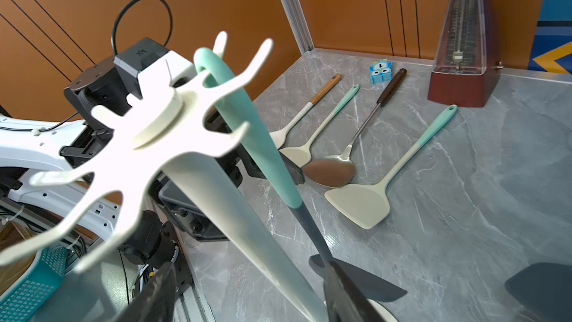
Question: For alignment with the spatula at <362, 202>, would you move the gripper left or right?
Answer: Right.

Question: Teleop check — nudging the hand 13 cm forward, would it still be short of the spatula at <362, 202>?
Answer: Yep.

